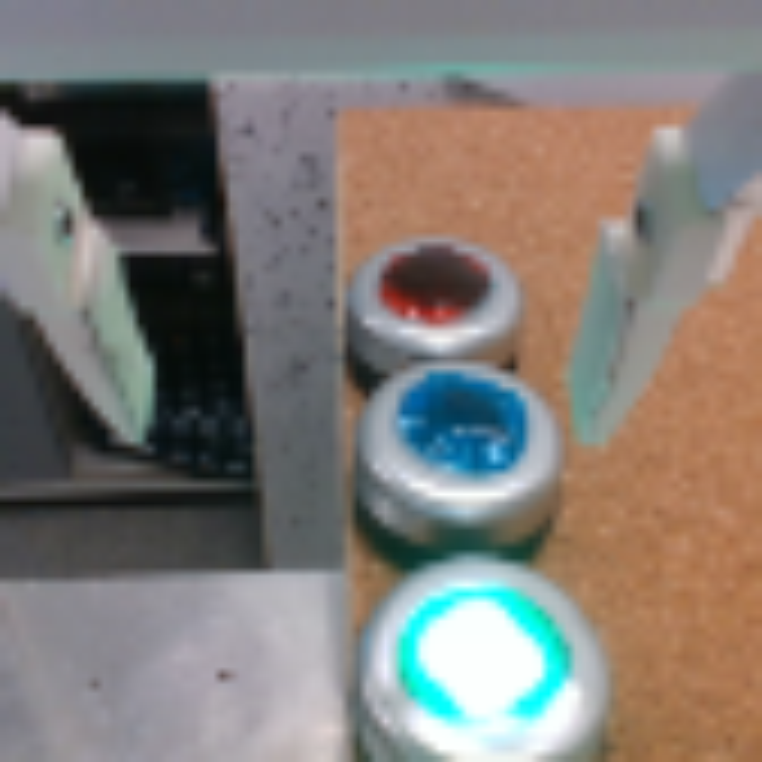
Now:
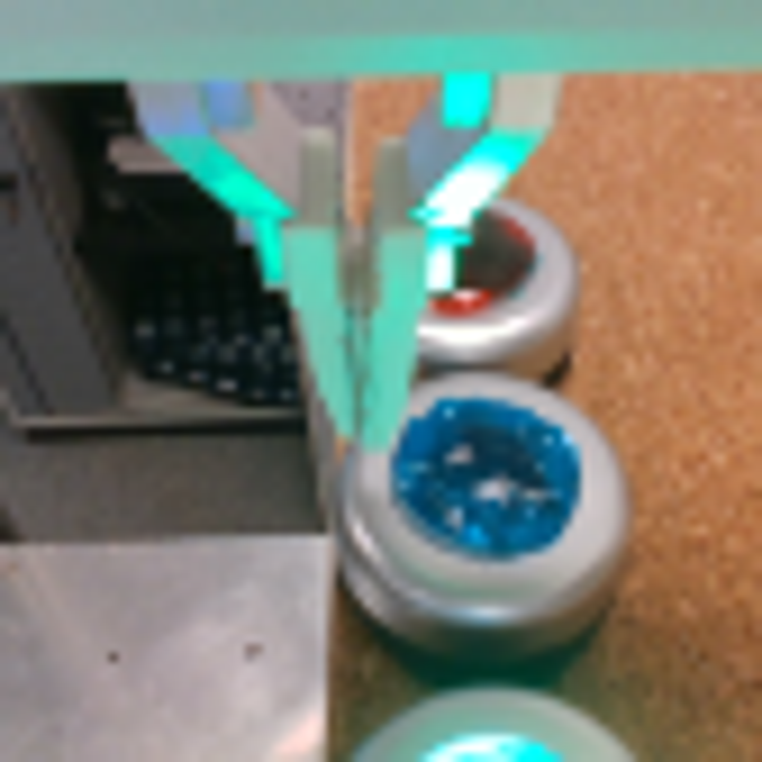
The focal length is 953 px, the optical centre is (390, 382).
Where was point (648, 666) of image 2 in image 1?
[577, 566]
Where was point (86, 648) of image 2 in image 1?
[68, 676]
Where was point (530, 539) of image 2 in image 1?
[495, 464]
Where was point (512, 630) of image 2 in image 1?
[483, 526]
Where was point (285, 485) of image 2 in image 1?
[234, 553]
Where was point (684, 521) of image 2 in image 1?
[602, 473]
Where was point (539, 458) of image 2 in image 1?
[499, 412]
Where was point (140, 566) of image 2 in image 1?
[119, 601]
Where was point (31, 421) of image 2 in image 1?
out of view
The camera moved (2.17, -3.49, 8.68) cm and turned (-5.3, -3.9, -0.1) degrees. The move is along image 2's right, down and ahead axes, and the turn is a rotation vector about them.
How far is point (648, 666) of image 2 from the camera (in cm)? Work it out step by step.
Match in image 1: (577, 566)
Lens distortion: small
Without the rotation = (577, 566) rotated by (5.3, 3.9, 0.1) degrees = (642, 478)
Shift in y = 478 - 666 = -188 px
Pixels from centre = 478 - 382 = 96 px
Depth = (focal length · move down - pixels from centre · move ahead) / shift = (953 · (-3.49) - 96 · 8.68) / (-188) = (-3325.97 - 833.28) / (-188) = -4159.25 / (-188) = 22.1 cm
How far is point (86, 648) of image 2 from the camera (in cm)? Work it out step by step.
Match in image 1: (68, 676)
Lens distortion: small
Without the rotation = (68, 676) rotated by (5.3, 3.9, 0.1) degrees = (145, 577)
Shift in y = 577 - 648 = -71 px
Pixels from centre = 577 - 382 = 195 px
Depth = (focal length · move down - pixels from centre · move ahead) / shift = (953 · (-3.49) - 195 · 8.68) / (-71) = (-3325.97 - 1692.6) / (-71) = -5018.57 / (-71) = 70.7 cm
